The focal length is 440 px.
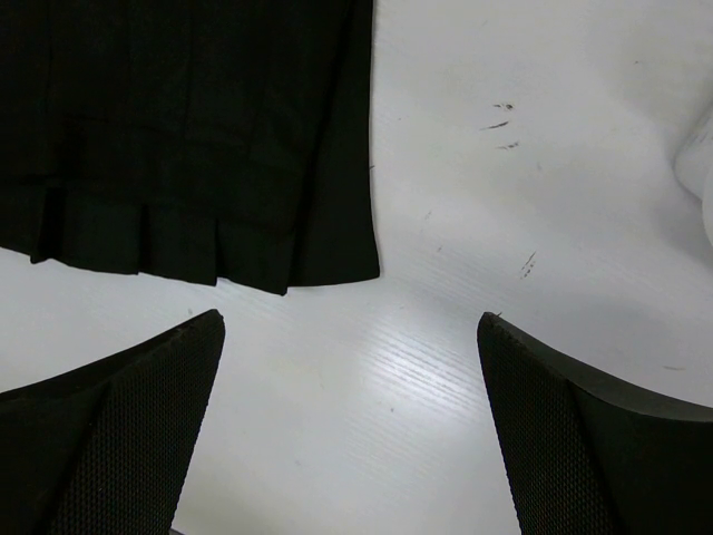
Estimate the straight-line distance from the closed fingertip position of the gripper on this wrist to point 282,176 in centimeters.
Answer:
14.2

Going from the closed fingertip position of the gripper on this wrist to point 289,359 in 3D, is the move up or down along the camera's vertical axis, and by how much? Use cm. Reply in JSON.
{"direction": "down", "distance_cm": 4.9}

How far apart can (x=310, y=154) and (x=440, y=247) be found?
100mm

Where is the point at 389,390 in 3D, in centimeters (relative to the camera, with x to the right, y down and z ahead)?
(1.6, 9.0, 31.1)

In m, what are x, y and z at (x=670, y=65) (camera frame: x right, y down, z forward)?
(0.168, -0.110, 0.239)

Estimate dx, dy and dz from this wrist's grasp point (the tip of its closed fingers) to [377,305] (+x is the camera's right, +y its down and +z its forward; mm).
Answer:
(13, 9, 145)

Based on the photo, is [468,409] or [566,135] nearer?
[566,135]

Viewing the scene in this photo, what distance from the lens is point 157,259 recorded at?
289 millimetres

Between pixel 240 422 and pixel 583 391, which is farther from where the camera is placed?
pixel 240 422

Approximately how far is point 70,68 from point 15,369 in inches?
9.27

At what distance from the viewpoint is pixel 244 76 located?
0.826 ft

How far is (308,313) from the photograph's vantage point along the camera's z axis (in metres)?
0.301

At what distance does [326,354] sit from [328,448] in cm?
7.8

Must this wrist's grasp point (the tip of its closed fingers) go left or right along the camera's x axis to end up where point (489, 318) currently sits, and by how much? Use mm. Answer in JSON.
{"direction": "right", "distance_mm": 45}

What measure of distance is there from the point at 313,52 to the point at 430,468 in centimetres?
29.4

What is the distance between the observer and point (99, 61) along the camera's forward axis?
10.12 inches

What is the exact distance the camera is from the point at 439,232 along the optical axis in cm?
27.7

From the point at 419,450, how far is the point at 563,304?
14.8 centimetres

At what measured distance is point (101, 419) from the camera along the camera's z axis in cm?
8.1

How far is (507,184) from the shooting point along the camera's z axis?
0.869 feet

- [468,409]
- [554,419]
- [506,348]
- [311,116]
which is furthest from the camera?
[468,409]

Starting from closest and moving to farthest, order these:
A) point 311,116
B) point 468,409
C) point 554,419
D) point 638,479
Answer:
point 638,479
point 554,419
point 311,116
point 468,409

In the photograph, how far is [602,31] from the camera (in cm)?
23.8

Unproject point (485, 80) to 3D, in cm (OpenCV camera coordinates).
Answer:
(6.8, -10.6, 25.1)

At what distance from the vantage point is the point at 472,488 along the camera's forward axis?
32.6 cm

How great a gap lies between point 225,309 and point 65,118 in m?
0.153

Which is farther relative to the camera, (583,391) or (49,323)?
(49,323)
